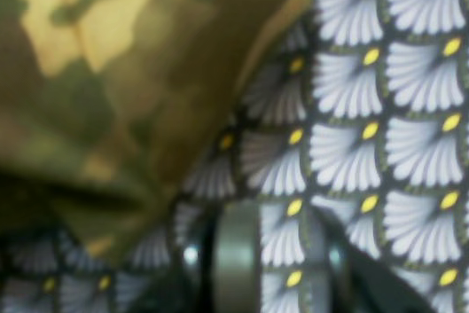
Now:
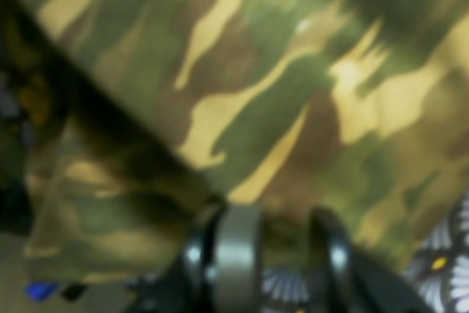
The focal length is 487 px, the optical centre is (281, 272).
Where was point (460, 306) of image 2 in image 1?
hidden
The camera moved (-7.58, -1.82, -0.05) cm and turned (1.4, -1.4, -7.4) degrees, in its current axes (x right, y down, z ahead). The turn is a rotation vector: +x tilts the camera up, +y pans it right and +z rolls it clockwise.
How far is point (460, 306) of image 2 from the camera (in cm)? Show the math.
In image 1: hidden, so can't triangulate
Estimated depth ≈ 18.9 cm
